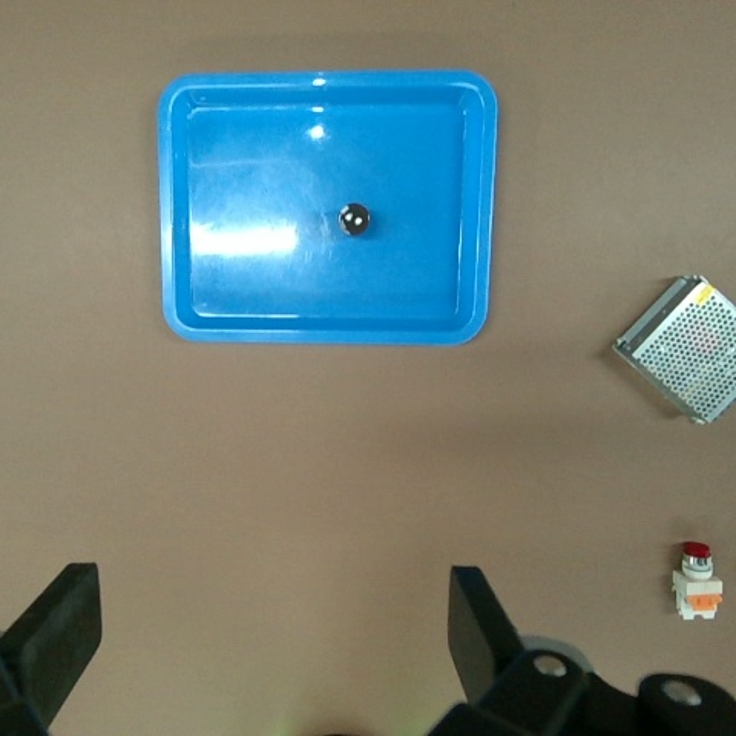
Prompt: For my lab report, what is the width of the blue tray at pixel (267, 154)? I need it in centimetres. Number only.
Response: 33.2

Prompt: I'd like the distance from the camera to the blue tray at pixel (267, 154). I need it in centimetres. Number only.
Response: 61.2

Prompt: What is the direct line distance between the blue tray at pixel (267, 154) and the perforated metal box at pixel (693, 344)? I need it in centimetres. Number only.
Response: 46.7

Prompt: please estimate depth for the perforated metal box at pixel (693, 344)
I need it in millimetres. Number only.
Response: 581

